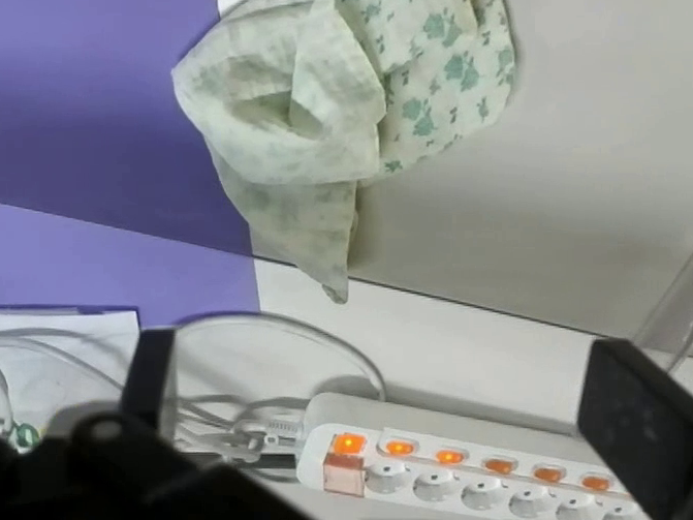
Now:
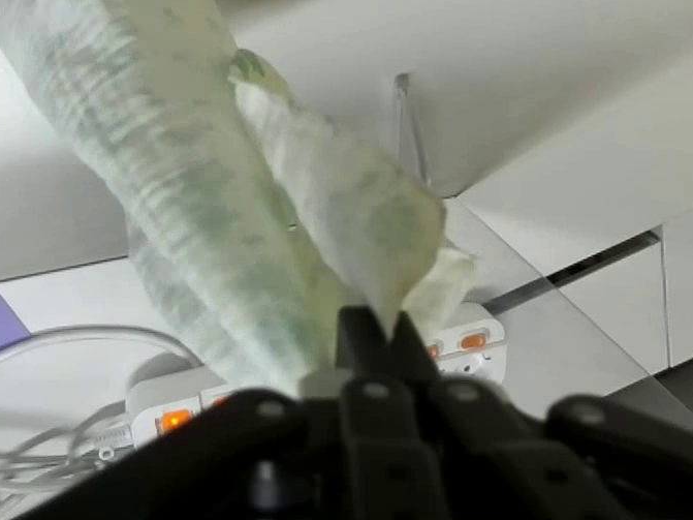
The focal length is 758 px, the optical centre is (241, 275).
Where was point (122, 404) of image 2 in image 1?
[302, 403]
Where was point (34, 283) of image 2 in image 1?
[289, 272]
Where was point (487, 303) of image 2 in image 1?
hidden
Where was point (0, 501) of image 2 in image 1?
hidden
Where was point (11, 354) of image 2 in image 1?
[236, 321]
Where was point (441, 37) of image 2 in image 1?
out of view
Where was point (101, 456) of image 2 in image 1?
[265, 439]
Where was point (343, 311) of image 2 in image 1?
moved
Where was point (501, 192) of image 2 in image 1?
out of view
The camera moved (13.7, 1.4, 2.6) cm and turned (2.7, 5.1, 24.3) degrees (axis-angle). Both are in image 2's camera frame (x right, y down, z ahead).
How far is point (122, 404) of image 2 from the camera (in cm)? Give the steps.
Same point in image 1: (302, 403)
Lens distortion: small
With the camera's turn undone = (302, 403) rotated by (-2.7, -5.1, -24.3) degrees = (291, 416)
Disparity in x = 291 − 122 = 169 px
Pixels from centre = 291 − 241 = 50 px
Depth = (focal length × move right − pixels from centre × move ahead) / disparity = (758 × 13.7 − 50 × 2.6) / 169 = (10384.6 − 130) / 169 = 10254.6 / 169 = 60.7 cm
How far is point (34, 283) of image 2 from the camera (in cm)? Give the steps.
Same point in image 1: (289, 272)
Lens distortion: small
With the camera's turn undone = (289, 272) rotated by (-2.7, -5.1, -24.3) degrees = (225, 301)
Disparity in x = 225 − 34 = 191 px
Pixels from centre = 225 − 241 = -16 px
Depth = (focal length × move right − pixels from centre × move ahead) / disparity = (758 × 13.7 − (-16) × 2.6) / 191 = (10384.6 − (-41.6)) / 191 = 10426.2 / 191 = 54.6 cm
